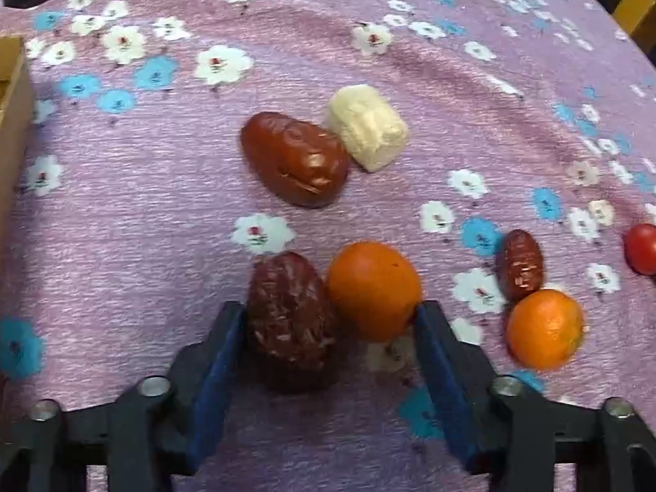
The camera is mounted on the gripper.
Prompt: Jaw opening for the wrinkled dark date at (301, 161)?
Response: 30mm

Prompt: How long is the wrinkled dark date at (301, 161) in reality?
Response: 46mm

Prompt: How far away from the viewer does the wrinkled dark date at (301, 161) sit?
Response: 141mm

